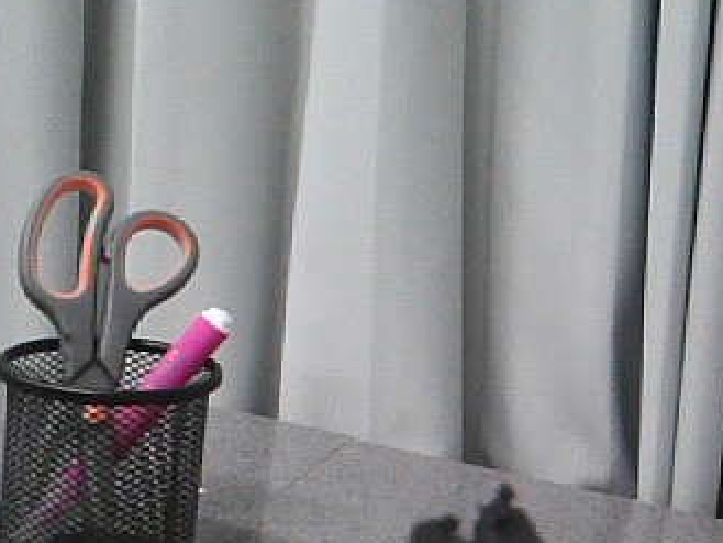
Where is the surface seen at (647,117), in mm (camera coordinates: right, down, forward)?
(178, -96, 660)

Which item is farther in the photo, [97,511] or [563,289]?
[563,289]

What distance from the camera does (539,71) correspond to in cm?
68.8

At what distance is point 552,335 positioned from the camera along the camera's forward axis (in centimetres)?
70.0

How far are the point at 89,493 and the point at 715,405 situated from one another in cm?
38.8

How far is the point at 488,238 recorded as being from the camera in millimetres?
711

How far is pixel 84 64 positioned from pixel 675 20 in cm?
40.4

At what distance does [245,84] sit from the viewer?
2.398 ft

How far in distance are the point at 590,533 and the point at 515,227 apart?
212mm

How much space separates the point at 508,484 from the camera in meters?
0.639

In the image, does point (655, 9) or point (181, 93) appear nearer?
point (655, 9)

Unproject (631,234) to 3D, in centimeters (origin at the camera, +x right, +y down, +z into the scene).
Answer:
(17.2, -2.4, 67.3)

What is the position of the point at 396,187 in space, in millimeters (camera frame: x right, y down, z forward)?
(22, -53, 679)

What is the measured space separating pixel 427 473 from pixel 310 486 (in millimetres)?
80

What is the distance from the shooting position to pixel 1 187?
2.521 feet

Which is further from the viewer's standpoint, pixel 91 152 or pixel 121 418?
pixel 91 152

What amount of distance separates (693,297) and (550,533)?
0.574 ft

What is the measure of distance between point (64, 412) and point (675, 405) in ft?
1.257

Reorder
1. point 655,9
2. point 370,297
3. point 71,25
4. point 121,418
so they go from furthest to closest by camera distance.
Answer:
point 71,25, point 370,297, point 655,9, point 121,418

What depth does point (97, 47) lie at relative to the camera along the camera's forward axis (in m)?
0.773

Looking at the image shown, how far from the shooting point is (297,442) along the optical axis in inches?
26.97

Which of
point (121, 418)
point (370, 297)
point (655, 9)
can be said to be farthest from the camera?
point (370, 297)

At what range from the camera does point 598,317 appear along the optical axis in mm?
684
